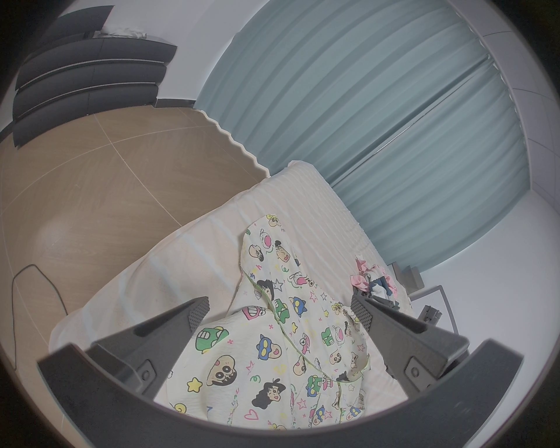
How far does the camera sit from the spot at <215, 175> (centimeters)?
99.8cm.

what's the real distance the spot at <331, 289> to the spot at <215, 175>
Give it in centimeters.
99.7cm.

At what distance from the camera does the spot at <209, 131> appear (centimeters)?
122.2cm.

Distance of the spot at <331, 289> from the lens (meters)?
0.461m.

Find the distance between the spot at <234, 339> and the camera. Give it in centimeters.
18.4cm.

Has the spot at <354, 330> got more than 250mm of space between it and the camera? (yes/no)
Yes.

